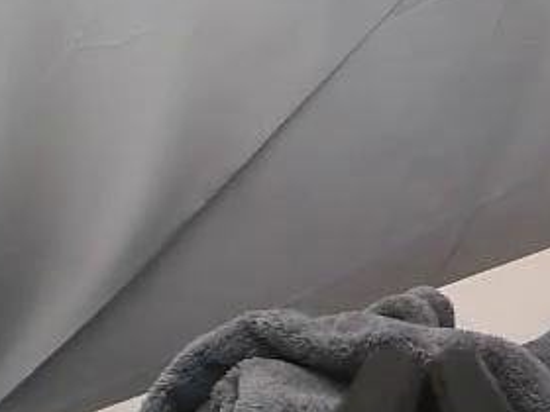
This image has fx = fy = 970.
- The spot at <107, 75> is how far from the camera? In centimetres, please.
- From where the picture was taken, the spot at <107, 75> is about 117.4 cm away.
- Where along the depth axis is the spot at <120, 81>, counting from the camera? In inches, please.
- The distance between the lens and the spot at <120, 81> is 46.3 in.
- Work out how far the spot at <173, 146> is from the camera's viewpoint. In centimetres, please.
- The range from the camera to the spot at <173, 146> is 119.7 cm.
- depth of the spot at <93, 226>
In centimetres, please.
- From the lens, the spot at <93, 226> is about 126.5 cm away.
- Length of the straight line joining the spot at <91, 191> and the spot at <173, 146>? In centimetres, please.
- The spot at <91, 191> and the spot at <173, 146> are 12.6 cm apart.
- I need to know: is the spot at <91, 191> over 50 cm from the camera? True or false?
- True
